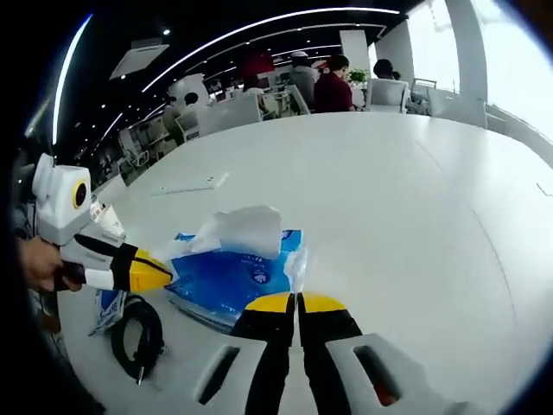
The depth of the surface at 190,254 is 0.143 metres.
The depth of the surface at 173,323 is 0.144 metres.
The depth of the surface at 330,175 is 0.319 metres.
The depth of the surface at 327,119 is 0.663 metres.
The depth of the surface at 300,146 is 0.460 metres.
